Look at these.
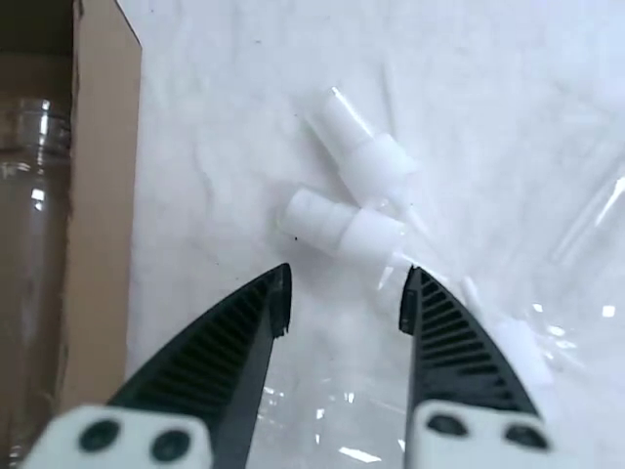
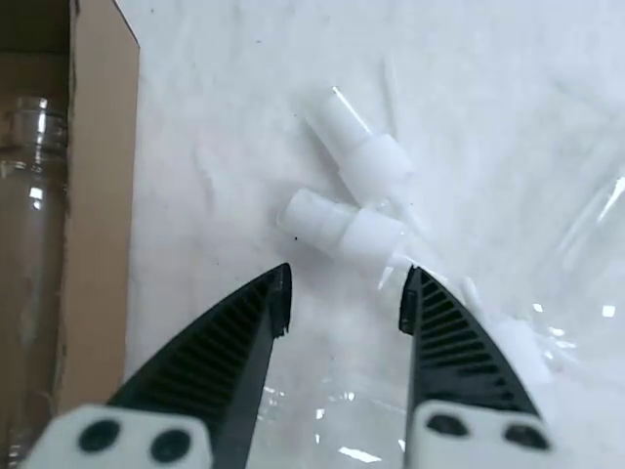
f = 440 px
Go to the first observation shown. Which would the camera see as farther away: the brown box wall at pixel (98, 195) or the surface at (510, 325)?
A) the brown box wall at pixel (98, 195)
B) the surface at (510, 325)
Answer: B) the surface at (510, 325)
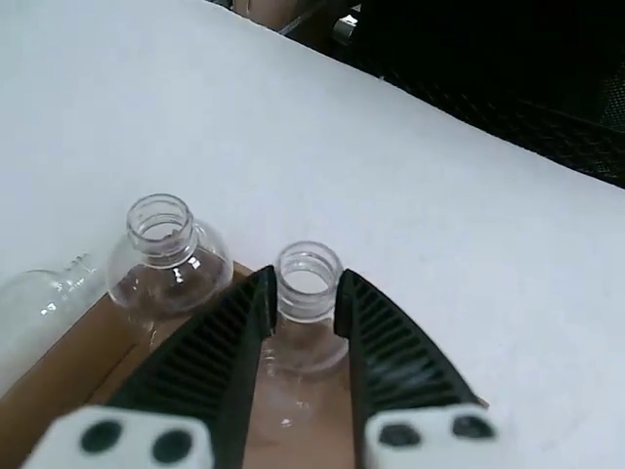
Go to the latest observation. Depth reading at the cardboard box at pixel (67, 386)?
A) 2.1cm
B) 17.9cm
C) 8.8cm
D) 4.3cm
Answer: B) 17.9cm
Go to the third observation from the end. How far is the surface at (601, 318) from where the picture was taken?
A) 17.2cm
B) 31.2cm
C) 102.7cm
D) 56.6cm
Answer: A) 17.2cm
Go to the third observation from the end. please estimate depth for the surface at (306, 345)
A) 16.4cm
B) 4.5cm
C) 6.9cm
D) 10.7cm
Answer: A) 16.4cm
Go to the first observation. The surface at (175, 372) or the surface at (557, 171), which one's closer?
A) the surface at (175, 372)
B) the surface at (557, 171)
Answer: A) the surface at (175, 372)
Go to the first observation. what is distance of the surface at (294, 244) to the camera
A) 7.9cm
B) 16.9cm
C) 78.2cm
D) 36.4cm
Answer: B) 16.9cm
